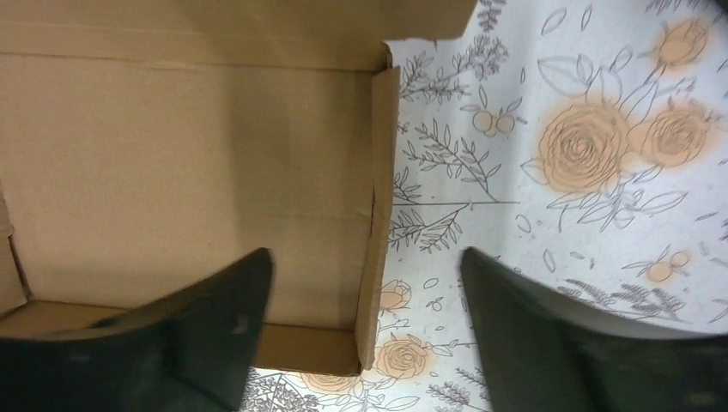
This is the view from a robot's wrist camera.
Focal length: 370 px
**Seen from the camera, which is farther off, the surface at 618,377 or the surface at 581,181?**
The surface at 581,181

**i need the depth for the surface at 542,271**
About 18.9cm

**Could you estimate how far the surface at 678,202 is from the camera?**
About 17.6cm

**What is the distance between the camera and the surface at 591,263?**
About 18.7cm

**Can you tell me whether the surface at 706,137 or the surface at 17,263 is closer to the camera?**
The surface at 706,137

